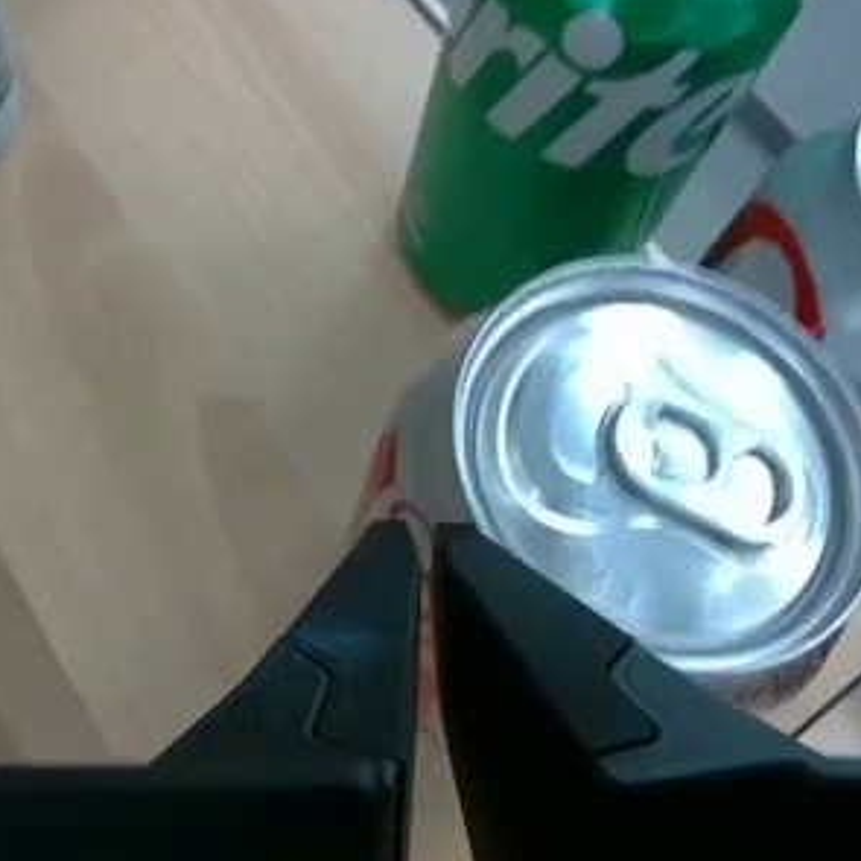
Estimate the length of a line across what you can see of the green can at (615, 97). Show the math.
Real size ≈ 6.0 cm
Opposite edges: (441, 52), (724, 125)
Size in the image = √((724 - 441)² + (125 - 52)²) = 292 px
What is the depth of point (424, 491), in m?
0.12
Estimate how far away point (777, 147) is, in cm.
154.9
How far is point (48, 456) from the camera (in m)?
0.23
